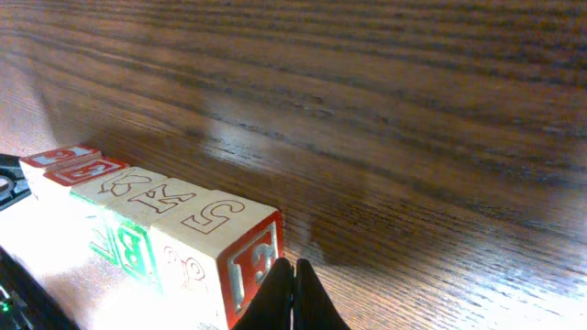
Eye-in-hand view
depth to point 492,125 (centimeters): 6
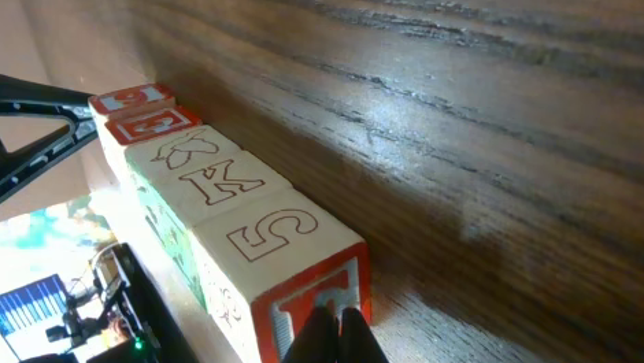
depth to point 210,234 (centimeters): 10
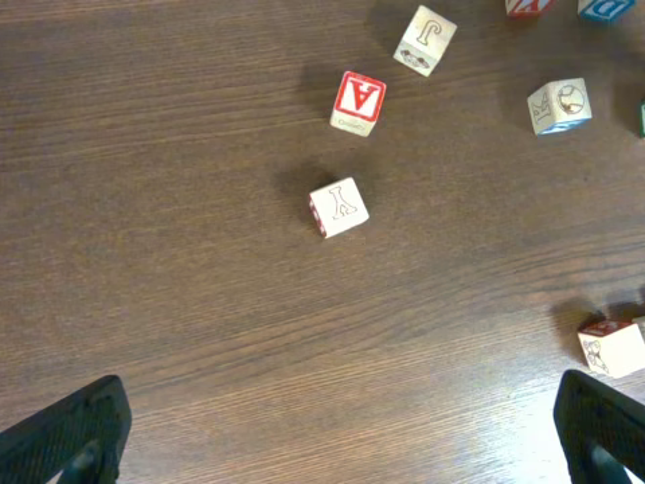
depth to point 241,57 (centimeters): 32
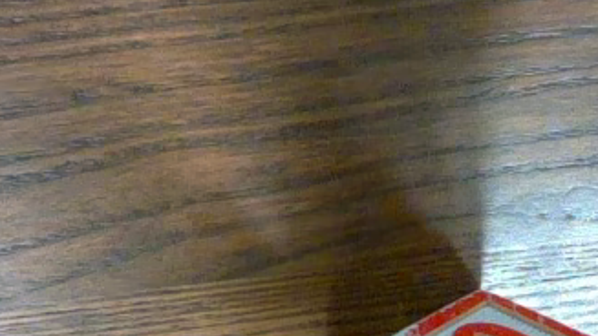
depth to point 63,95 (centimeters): 8
